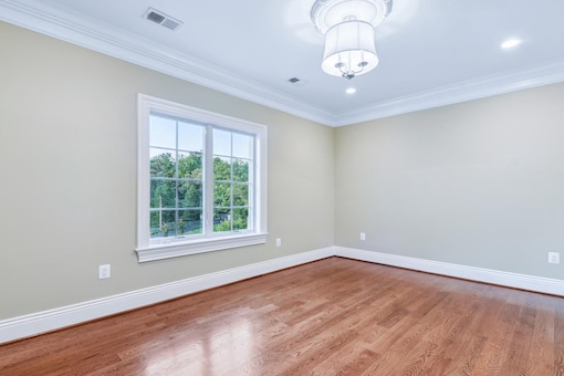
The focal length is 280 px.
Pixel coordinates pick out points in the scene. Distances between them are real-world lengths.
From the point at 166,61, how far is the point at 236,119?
3.28 feet

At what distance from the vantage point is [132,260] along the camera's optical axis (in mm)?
2696

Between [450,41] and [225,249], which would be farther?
[225,249]

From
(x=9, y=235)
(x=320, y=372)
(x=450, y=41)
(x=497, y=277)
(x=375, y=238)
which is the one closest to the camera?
(x=320, y=372)

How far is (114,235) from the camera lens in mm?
2598

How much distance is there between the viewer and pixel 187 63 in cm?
306

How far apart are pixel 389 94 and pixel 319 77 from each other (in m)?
1.21

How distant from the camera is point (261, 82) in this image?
372cm

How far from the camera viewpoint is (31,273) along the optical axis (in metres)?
2.18

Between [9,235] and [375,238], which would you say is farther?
[375,238]

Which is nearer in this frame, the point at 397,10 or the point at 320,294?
the point at 397,10

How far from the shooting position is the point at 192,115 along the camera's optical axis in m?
3.21

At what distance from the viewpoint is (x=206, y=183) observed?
3.40 metres

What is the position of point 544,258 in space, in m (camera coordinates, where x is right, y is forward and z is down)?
(2.98, 3.11, 0.80)

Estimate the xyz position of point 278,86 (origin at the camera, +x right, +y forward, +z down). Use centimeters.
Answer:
(-5, 386, -137)

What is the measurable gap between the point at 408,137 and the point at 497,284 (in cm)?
225

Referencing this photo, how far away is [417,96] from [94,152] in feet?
13.2

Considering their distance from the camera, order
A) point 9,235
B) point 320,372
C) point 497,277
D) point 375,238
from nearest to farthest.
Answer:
point 320,372, point 9,235, point 497,277, point 375,238

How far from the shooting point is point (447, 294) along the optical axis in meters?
3.08

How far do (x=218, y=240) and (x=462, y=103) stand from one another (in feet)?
12.0

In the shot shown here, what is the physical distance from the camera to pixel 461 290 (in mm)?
3215

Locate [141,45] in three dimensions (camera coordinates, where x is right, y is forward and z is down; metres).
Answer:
(-1.34, 2.73, -1.35)

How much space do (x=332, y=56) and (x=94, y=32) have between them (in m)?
2.07
